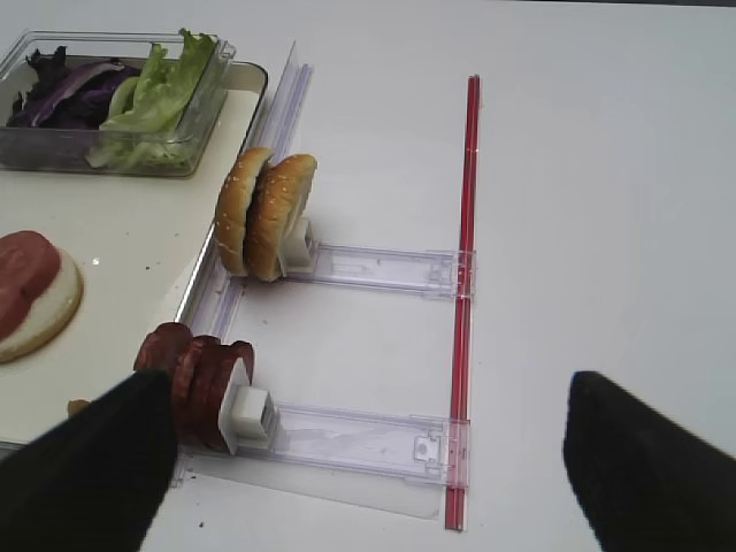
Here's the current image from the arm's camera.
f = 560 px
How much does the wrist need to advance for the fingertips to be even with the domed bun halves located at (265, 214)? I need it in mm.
234 millimeters
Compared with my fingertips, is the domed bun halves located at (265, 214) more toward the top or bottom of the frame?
top
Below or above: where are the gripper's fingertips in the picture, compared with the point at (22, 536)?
above
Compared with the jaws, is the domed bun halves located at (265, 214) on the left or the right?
left
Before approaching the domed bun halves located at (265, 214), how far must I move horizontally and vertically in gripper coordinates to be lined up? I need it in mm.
left: 64 millimeters; down: 28 millimeters
